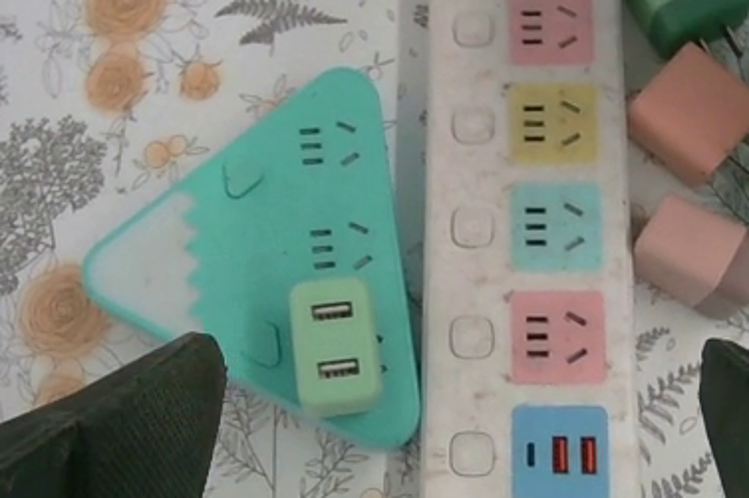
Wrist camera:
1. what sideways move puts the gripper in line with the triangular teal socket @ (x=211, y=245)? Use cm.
9.2 cm to the left
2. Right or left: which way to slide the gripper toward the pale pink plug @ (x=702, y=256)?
right
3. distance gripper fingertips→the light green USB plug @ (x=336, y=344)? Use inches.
~3.9 in
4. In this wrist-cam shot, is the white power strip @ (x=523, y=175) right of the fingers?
yep
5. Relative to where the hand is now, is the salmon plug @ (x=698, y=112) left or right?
right
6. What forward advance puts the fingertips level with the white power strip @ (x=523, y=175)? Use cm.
~13.6 cm
